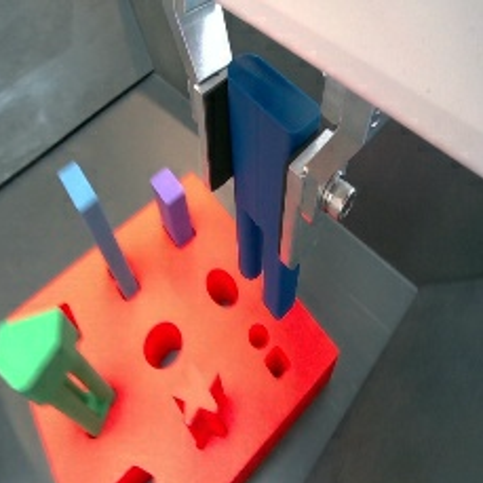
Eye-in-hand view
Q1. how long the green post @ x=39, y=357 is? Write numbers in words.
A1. one hundred one millimetres

